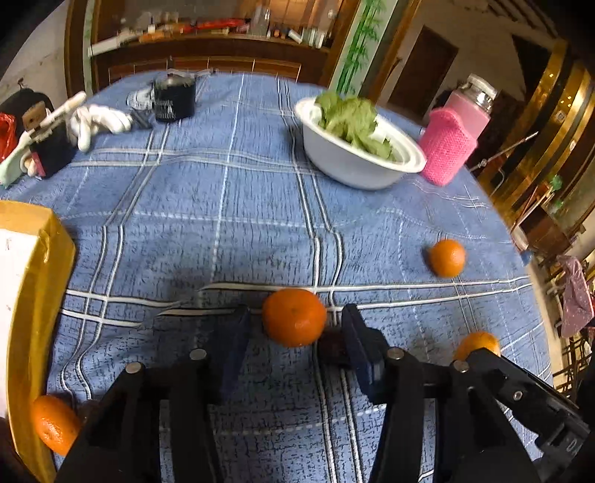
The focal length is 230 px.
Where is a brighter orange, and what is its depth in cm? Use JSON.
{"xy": [295, 317], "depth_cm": 10.6}
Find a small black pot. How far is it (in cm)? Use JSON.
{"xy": [174, 97], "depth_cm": 20.1}
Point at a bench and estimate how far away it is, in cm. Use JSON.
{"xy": [231, 193], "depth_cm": 17.4}
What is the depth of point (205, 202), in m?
0.16
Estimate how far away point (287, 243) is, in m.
0.16
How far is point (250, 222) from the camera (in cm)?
16.1
